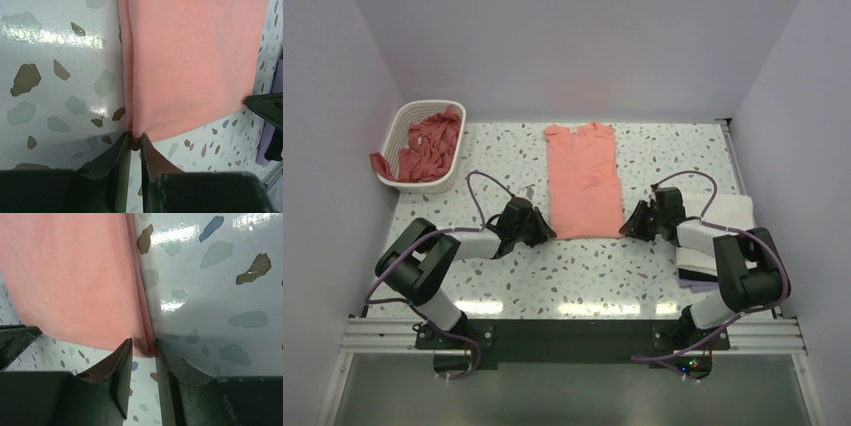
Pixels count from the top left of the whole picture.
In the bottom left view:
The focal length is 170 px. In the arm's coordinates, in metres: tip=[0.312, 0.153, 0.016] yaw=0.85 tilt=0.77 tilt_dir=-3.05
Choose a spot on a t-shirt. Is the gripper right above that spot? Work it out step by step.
T-shirt: pixel (75, 279)
Going straight down, the gripper lands at: (143, 343)
Gap right in the picture ≈ -0.081 m
Gap up in the picture ≈ 0.047 m
Picture right, in the arm's axes = (cos(yaw), sin(yaw)) = (cos(0.85), sin(0.85)) = (0.660, 0.751)
Picture up, in the arm's axes = (-sin(yaw), cos(yaw)) = (-0.751, 0.660)
Move = gap right * picture right + gap up * picture up = -0.081 * (0.660, 0.751) + 0.047 * (-0.751, 0.660) = (-0.089, -0.030) m
Target = tip + move = (0.312, 0.153) + (-0.089, -0.030) = (0.223, 0.123) m
Length of the move = sqrt((-0.089)^2 + (-0.030)^2) = 0.094 m
Lined up (within 0.02 m)? 0.094 >= 0.02, so no
